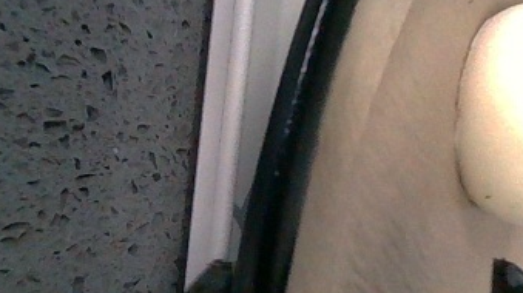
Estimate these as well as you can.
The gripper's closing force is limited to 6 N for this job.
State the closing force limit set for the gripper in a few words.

6 N

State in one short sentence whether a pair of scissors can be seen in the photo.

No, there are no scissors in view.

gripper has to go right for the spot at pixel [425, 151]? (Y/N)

Y

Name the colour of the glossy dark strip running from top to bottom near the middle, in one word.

Black

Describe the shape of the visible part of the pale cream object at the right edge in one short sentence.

Its visible part is smoothly rounded.

